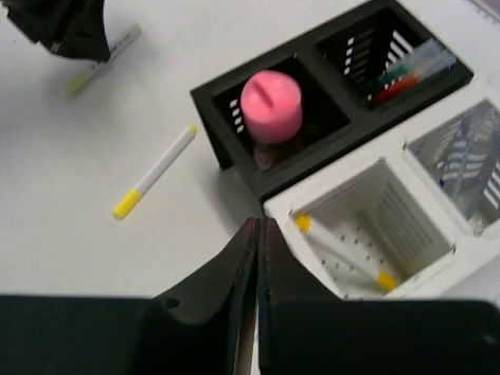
**What's the sideways correction so the jaws line up with the slanted pen at (344,248)?**
0.054 m to the right

**How far are you from the pink-capped tube at (271,107)? Measure from the fingertips.**
approx. 0.146 m

**Tell me the along-axis distance from the gripper's tips to the slanted pen at (344,248).**
approx. 0.073 m

